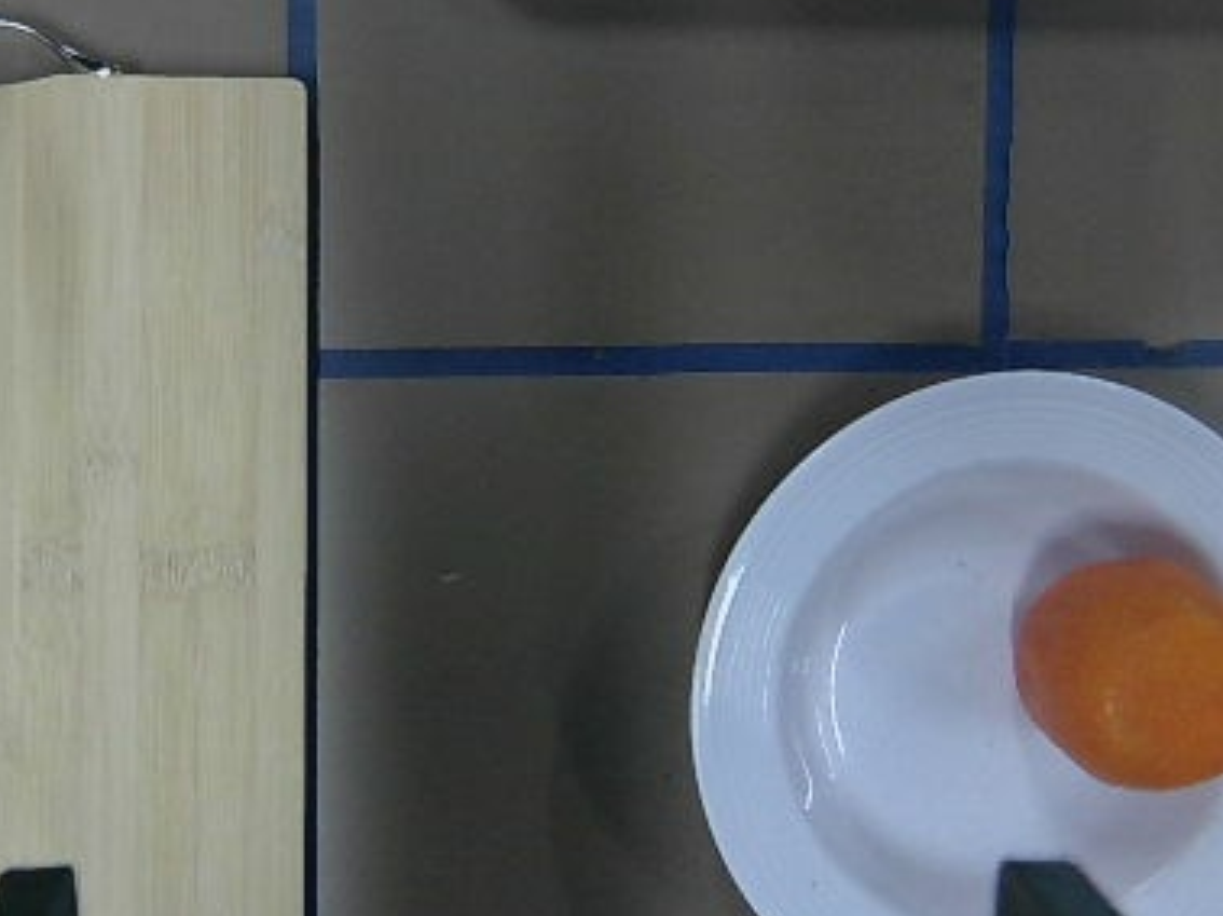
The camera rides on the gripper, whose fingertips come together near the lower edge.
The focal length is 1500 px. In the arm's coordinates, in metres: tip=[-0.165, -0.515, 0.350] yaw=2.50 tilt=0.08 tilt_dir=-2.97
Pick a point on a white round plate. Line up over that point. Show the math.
White round plate: at (875, 765)
Spot straight below the gripper: (386, 482)
Gap right in the image ≈ 0.170 m
Gap up in the image ≈ -0.101 m
Image right, in the arm's axes = (cos(yaw), sin(yaw)) = (cos(2.50), sin(2.50)) = (-0.801, 0.598)
Image up, in the arm's axes = (-sin(yaw), cos(yaw)) = (-0.598, -0.801)
Move = gap right × image right + gap up × image up = 0.170 × (-0.801, 0.598) + (-0.101) × (-0.598, -0.801) = (-0.076, 0.183) m
Goal = tip + move = (-0.165, -0.515) + (-0.076, 0.183) = (-0.241, -0.332) m
Distance to move = √((-0.076)² + 0.183²) = 0.198 m
Lined up already (within 0.02 m)? 0.198 ≥ 0.02, so no
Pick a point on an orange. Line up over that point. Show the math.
Orange: at (1143, 674)
Spot straight below the gripper: (386, 482)
Gap right in the image ≈ 0.231 m
Gap up in the image ≈ -0.054 m
Image right, in the arm's axes = (cos(yaw), sin(yaw)) = (cos(2.50), sin(2.50)) = (-0.801, 0.598)
Image up, in the arm's axes = (-sin(yaw), cos(yaw)) = (-0.598, -0.801)
Move = gap right × image right + gap up × image up = 0.231 × (-0.801, 0.598) + (-0.054) × (-0.598, -0.801) = (-0.153, 0.181) m
Goal = tip + move = (-0.165, -0.515) + (-0.153, 0.181) = (-0.318, -0.334) m
Distance to move = √((-0.153)² + 0.181²) = 0.237 m
Lined up already (within 0.02 m)? 0.237 ≥ 0.02, so no
